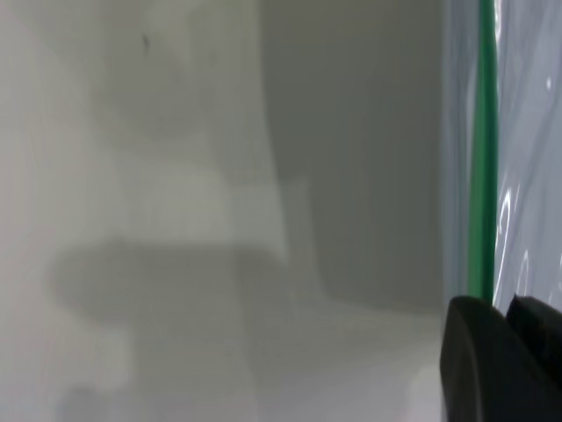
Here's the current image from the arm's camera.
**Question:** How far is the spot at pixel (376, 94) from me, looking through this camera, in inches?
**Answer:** Approximately 10.5 in

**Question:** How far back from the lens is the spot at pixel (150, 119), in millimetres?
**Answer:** Approximately 241 mm

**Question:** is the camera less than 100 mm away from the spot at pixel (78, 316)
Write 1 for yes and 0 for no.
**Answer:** 0

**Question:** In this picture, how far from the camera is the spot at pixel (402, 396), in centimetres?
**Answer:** Approximately 26.7 cm

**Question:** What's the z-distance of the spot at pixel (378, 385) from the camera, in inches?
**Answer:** Approximately 10.5 in

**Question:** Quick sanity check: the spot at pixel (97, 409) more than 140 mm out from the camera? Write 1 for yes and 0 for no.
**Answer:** 1

